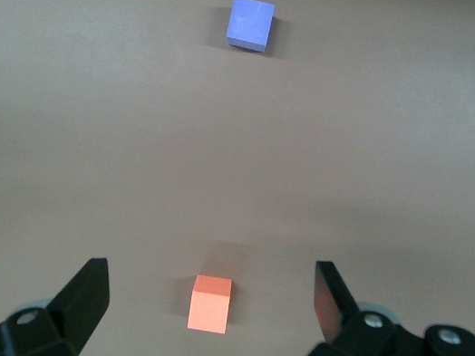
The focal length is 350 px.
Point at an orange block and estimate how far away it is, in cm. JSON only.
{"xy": [210, 304], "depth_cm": 55.2}
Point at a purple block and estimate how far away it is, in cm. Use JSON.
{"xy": [251, 23], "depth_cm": 51.1}
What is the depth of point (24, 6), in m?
0.567
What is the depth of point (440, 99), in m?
0.571
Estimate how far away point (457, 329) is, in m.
0.099
